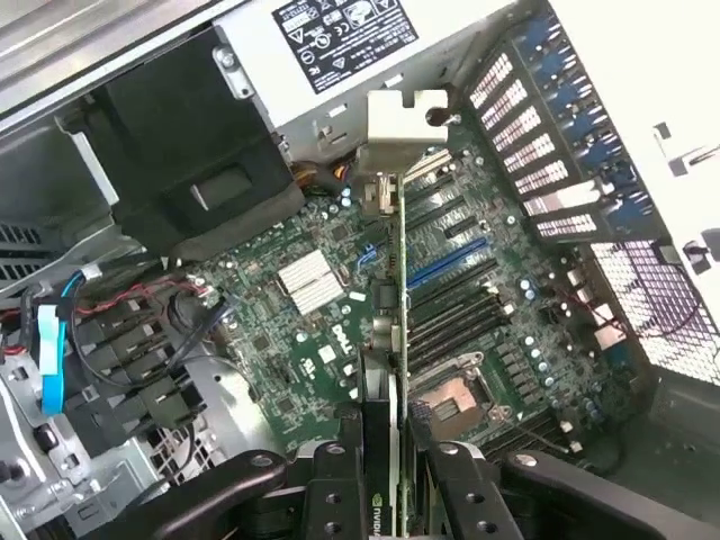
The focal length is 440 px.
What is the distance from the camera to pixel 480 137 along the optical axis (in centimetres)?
38.8

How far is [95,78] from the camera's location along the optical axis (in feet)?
0.765

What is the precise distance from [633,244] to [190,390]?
13.15 inches

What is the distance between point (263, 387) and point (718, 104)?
491 mm

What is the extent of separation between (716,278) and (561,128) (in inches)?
4.86

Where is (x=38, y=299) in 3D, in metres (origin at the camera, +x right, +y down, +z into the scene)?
(-0.194, 0.015, 0.265)

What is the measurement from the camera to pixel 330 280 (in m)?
0.380

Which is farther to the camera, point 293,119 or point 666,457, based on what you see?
point 666,457

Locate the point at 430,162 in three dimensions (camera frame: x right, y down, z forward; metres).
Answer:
(0.060, -0.095, 0.374)

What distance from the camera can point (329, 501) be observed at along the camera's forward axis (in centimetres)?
8.2

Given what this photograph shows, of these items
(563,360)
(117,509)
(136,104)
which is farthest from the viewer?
(563,360)

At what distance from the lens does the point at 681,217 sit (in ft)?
0.795

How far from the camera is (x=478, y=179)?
38.9cm

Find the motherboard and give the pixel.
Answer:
(339,339)

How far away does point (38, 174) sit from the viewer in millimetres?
293

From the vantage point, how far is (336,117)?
280mm

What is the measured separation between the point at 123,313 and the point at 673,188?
0.355 m

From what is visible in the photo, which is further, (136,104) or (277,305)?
(277,305)
